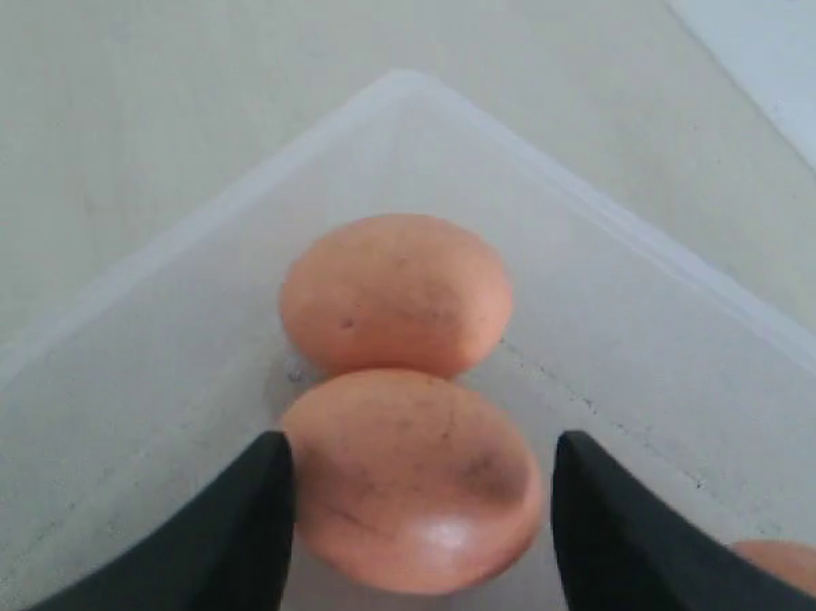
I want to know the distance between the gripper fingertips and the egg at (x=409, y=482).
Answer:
0.009 m
